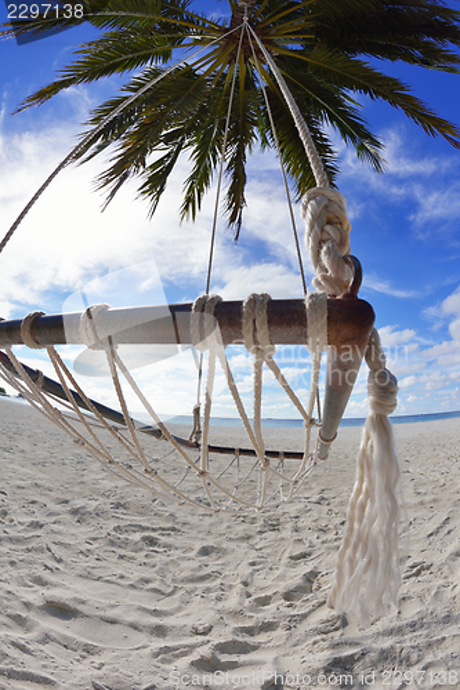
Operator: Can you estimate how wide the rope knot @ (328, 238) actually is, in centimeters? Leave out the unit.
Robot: 5.4
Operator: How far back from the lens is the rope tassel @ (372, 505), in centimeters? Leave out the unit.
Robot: 52.2
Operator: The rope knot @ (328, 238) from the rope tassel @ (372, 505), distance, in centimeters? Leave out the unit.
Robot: 32.9
